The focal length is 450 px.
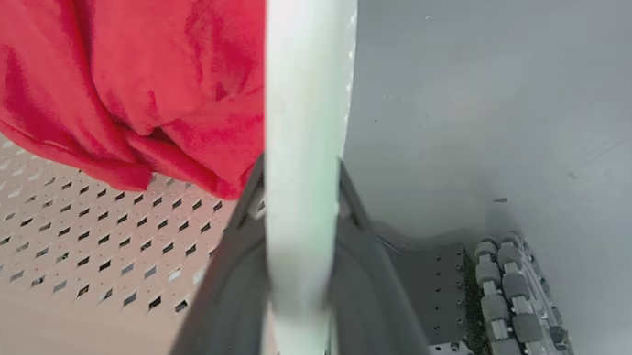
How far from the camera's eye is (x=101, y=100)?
230mm

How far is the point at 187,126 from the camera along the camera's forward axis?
0.242m

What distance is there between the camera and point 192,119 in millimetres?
240

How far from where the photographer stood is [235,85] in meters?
0.223
